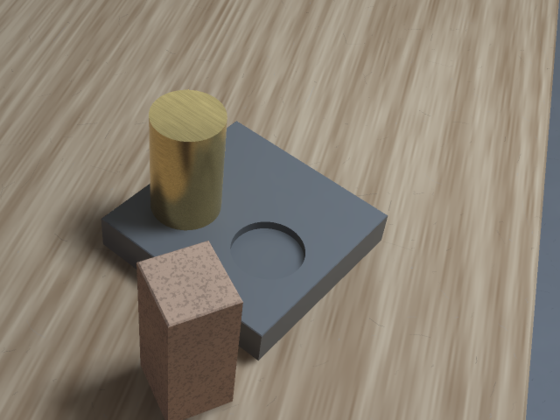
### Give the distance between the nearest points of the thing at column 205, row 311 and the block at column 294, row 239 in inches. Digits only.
0.5

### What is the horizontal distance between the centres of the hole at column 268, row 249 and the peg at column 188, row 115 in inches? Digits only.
2.2

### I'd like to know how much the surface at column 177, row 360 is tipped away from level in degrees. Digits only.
90

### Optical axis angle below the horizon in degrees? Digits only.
47

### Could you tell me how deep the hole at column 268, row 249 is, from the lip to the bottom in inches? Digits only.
0.2

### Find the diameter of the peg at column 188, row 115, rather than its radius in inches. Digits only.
1.6

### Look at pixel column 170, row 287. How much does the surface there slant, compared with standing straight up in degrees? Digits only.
90

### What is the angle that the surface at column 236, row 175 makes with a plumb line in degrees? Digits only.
90

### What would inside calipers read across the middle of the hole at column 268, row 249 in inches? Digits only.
1.6

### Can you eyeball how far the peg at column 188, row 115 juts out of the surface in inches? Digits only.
2.7

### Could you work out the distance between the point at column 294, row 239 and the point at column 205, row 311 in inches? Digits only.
5.2

